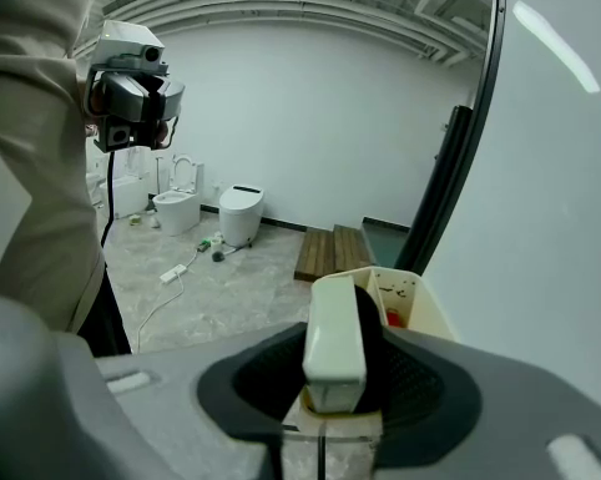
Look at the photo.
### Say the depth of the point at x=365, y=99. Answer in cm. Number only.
169.6

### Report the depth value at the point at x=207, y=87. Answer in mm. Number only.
1927

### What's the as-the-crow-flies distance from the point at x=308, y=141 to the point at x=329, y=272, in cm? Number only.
148.6

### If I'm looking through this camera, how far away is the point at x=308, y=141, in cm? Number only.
202.2

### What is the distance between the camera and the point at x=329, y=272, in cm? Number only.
162.4

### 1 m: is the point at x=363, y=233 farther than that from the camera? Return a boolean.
true

